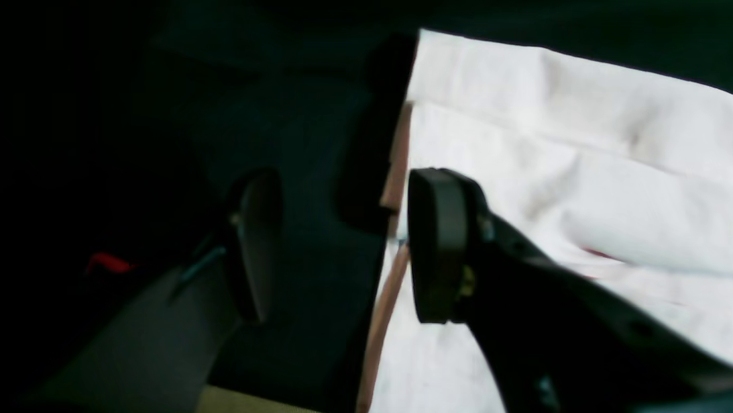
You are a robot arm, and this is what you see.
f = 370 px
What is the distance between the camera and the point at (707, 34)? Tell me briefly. That's 20.3 cm.
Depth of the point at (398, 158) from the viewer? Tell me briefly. Around 19.9 cm.
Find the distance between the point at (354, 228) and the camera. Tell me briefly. About 21.4 cm.
